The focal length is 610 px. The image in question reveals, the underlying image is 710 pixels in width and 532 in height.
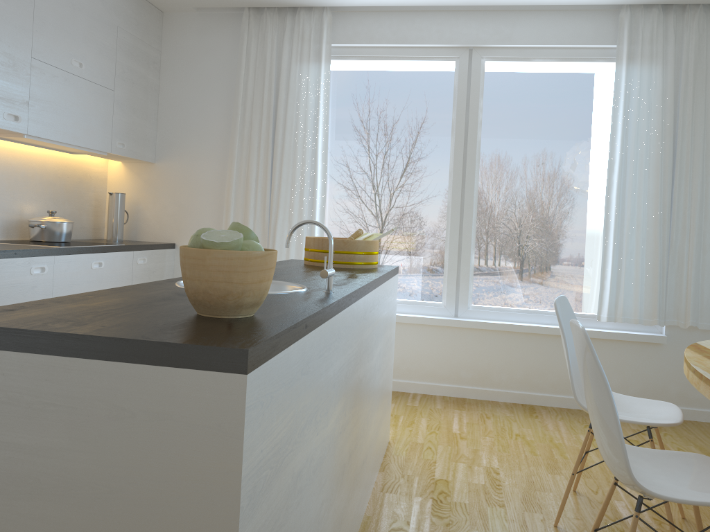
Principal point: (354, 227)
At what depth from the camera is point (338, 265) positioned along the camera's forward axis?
2946 millimetres

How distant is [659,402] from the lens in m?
2.61

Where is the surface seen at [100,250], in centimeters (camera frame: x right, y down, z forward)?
(-153, 14, 368)

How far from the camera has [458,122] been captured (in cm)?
435

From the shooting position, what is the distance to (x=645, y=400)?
2.65 m

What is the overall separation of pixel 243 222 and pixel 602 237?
2.53 m

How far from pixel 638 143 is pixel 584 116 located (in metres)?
0.41

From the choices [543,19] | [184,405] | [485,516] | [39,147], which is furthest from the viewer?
[543,19]

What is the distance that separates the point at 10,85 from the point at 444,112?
107 inches

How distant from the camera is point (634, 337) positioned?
404cm

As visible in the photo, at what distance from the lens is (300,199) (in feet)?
14.4

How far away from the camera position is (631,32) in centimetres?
407

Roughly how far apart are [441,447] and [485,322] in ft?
3.78

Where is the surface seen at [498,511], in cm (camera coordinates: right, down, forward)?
(59, 118, 255)

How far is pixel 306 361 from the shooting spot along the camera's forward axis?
1353mm

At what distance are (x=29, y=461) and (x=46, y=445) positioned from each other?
0.04 m

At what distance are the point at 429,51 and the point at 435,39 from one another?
0.34ft

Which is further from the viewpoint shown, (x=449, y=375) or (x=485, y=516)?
(x=449, y=375)

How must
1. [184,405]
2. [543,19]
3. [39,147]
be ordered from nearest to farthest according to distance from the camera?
[184,405] < [39,147] < [543,19]

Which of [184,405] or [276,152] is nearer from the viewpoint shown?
[184,405]

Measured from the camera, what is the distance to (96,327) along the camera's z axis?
3.55 feet

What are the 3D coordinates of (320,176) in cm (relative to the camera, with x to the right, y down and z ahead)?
(-25, -37, 442)

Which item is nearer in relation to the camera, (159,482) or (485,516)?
(159,482)
